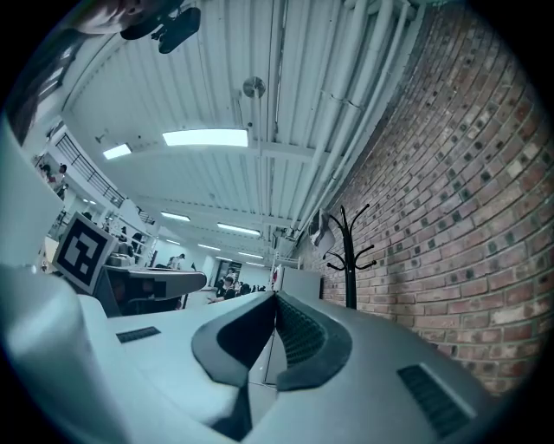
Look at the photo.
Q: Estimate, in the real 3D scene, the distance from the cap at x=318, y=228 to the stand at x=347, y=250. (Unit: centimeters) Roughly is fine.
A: 20
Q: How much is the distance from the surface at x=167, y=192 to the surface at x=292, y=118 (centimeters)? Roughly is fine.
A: 376
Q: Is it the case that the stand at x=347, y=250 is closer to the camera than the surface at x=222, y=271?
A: Yes.
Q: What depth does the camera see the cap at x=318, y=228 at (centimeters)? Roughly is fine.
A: 67
